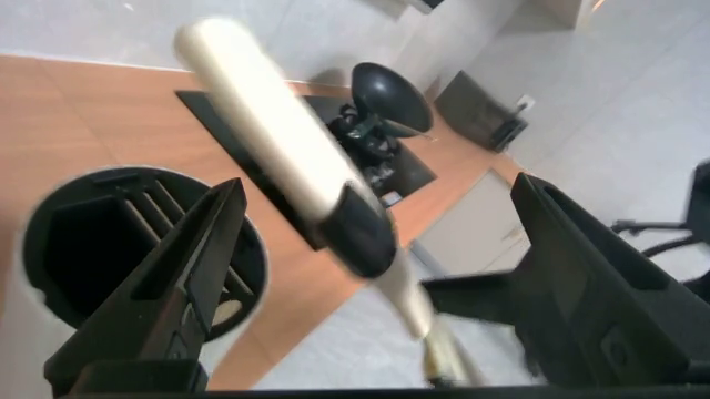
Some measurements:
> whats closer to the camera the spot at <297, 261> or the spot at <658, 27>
the spot at <297, 261>
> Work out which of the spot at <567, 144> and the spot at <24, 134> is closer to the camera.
the spot at <24, 134>
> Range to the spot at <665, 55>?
approx. 4.2 ft
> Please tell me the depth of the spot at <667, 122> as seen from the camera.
approx. 4.3 ft
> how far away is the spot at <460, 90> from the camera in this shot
approx. 4.9 ft
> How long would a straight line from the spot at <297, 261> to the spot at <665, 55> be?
approx. 5.0 ft
